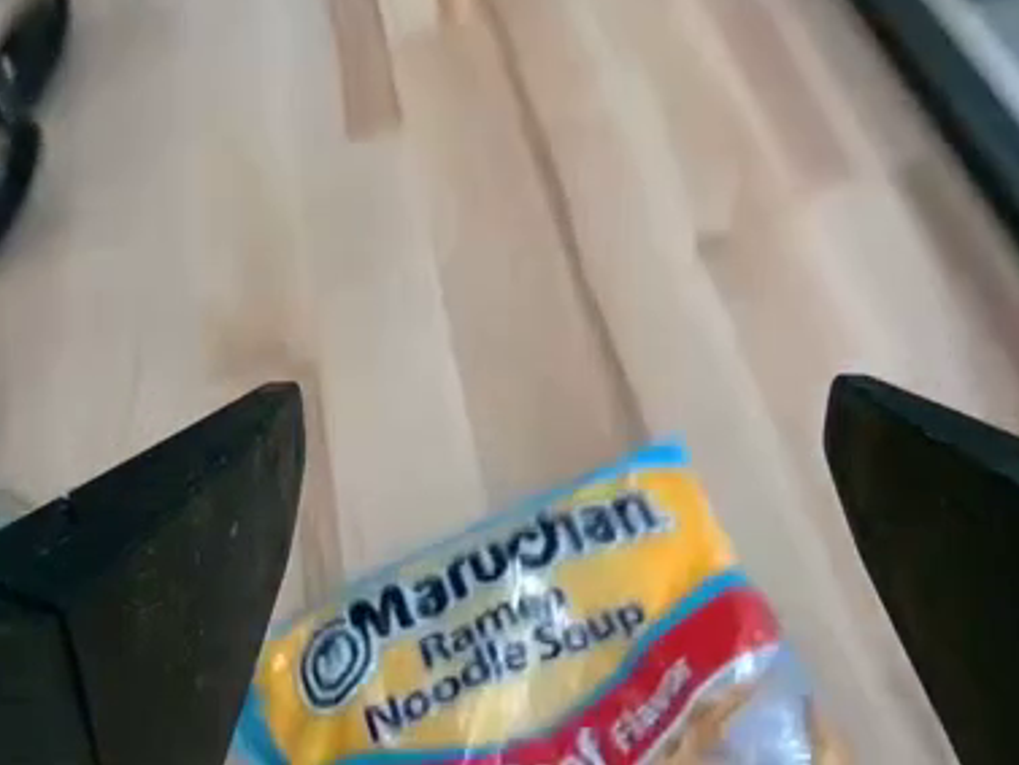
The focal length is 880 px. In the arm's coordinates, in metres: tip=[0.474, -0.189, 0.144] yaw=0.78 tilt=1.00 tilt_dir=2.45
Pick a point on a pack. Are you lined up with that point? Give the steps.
Pack: at (514, 633)
Where the gripper would land if lowered vertically: (620, 654)
Gap right in the image: about -0.024 m
Gap up in the image: about 0.004 m
Image right, in the arm's axes = (cos(yaw), sin(yaw)) = (cos(0.78), sin(0.78)) = (0.711, 0.703)
Image up, in the arm's axes = (-sin(yaw), cos(yaw)) = (-0.703, 0.711)
Move = gap right * image right + gap up * image up = -0.024 * (0.711, 0.703) + 0.004 * (-0.703, 0.711) = (-0.020, -0.014) m
Goal = tip + move = (0.474, -0.189) + (-0.020, -0.014) = (0.454, -0.203) m
Length of the move = sqrt((-0.020)^2 + (-0.014)^2) = 0.024 m
Lined up (within 0.02 m)? 0.024 >= 0.02, so no
